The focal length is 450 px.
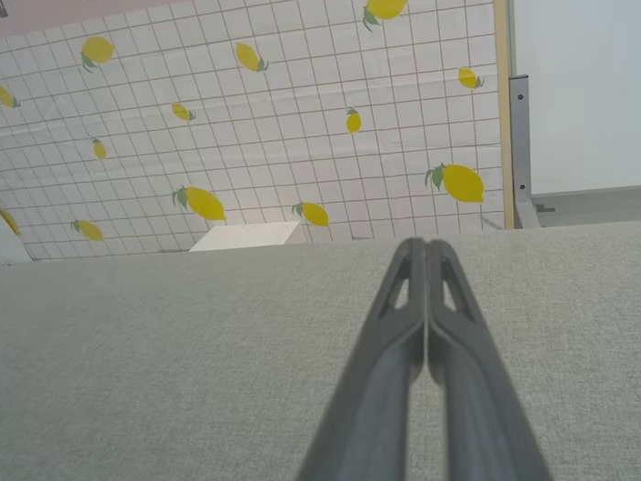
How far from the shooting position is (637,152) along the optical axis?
911 mm

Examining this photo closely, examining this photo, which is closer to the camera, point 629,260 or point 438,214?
point 629,260

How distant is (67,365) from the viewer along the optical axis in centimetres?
37.4

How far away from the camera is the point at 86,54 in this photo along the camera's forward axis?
976mm

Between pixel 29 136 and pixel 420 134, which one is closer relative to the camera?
pixel 420 134

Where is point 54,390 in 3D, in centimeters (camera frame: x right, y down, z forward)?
(-18.0, 10.3, 35.3)

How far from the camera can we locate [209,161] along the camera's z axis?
1.030 m

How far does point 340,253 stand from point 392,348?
36.8cm

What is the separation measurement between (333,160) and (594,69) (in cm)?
59.6

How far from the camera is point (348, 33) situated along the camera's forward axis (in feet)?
2.640

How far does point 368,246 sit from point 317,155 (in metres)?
0.535

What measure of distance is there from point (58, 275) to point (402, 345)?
55.4 centimetres

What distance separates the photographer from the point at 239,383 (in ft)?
1.014

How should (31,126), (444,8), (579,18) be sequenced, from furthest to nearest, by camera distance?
(31,126) → (579,18) → (444,8)

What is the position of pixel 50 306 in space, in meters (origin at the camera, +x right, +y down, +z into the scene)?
(-0.247, 0.061, 0.475)

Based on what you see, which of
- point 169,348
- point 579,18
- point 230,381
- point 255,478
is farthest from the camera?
point 579,18

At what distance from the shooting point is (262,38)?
85.8cm

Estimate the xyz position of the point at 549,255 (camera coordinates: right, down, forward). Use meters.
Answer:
(0.191, 0.013, 0.352)

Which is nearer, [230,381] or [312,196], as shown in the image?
[230,381]

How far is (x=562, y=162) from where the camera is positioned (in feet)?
3.208

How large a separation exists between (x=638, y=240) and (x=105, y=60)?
1006 millimetres

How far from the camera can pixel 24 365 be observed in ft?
1.284

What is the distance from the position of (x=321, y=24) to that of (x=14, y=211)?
945 millimetres
